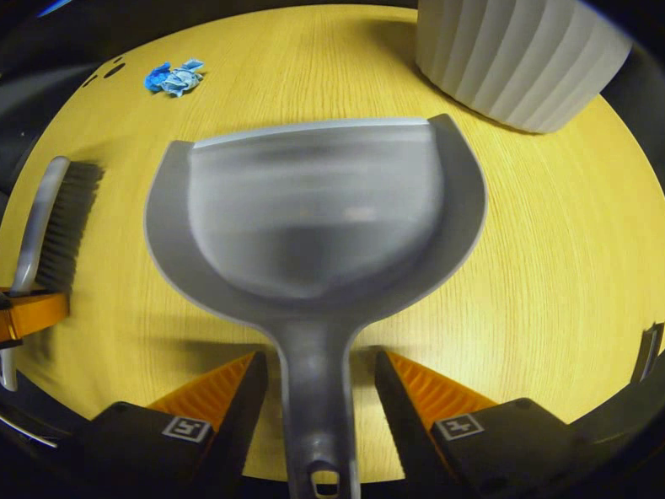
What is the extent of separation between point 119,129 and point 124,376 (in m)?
0.290

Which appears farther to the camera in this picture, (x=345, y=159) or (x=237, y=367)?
(x=345, y=159)

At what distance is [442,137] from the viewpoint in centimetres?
16.0

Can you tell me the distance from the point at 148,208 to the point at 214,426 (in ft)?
0.447

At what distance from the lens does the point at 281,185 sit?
0.541 ft

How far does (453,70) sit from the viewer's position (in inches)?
6.18

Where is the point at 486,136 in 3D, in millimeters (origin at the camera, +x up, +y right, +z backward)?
(103, 128, -177)

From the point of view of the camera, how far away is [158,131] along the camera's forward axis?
198 millimetres

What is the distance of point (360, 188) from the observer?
0.532 feet

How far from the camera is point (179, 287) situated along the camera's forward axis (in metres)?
0.115

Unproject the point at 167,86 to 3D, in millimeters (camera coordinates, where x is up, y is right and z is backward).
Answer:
(196, -172, -195)

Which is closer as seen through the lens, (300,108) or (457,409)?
(457,409)

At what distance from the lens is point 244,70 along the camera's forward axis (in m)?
0.215

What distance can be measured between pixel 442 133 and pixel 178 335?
0.238 meters

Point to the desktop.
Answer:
(575, 253)

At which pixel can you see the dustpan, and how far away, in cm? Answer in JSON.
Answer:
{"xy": [313, 211], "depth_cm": 16.0}

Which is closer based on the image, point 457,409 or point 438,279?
point 457,409

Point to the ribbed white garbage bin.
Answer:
(516, 42)

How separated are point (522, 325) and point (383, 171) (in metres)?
0.148

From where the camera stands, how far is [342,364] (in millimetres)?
102
